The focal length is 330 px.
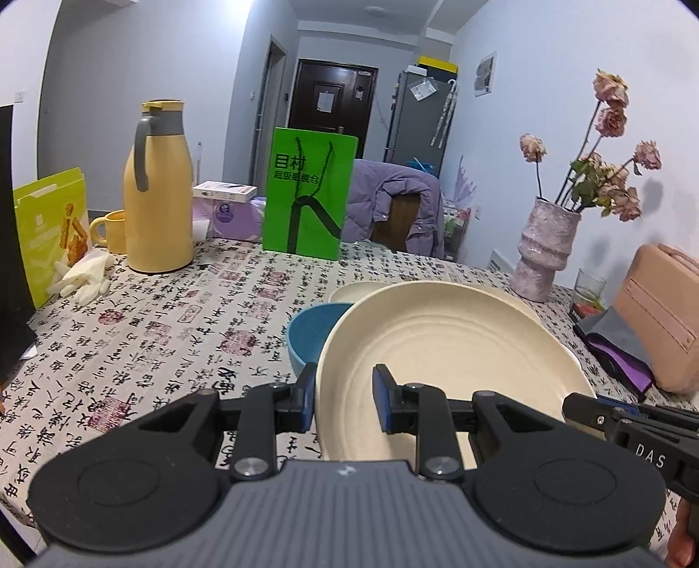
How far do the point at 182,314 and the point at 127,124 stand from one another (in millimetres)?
3264

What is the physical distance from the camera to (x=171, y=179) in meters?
0.49

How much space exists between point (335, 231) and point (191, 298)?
34.6cm

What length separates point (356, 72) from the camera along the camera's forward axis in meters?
4.18

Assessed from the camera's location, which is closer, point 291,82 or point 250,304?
point 250,304

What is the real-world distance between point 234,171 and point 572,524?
11.289ft

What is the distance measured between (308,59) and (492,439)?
5410mm

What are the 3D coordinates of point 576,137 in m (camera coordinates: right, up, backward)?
(0.957, 0.642, -1.006)

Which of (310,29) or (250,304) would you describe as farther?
(310,29)

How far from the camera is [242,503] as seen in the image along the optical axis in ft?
0.15

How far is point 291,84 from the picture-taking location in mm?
4222

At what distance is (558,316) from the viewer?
0.66 metres

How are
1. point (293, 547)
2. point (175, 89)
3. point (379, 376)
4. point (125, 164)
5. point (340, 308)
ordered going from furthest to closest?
point (125, 164) > point (175, 89) > point (340, 308) > point (379, 376) > point (293, 547)

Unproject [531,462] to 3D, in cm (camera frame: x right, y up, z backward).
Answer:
(3.9, -3.7, -5.5)

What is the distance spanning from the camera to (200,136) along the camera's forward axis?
2542 millimetres

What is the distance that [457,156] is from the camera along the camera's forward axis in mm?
2599

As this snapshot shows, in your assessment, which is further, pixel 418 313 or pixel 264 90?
pixel 264 90

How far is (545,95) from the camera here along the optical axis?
3.964 feet

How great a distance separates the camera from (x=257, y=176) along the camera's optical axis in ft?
13.26

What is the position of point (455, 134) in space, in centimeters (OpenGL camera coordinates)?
(101.1, 147.5, -271.5)

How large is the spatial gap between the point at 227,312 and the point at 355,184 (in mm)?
1007

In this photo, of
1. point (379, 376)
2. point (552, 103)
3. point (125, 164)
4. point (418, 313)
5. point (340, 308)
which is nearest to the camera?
point (379, 376)

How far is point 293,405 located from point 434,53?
4.30 m
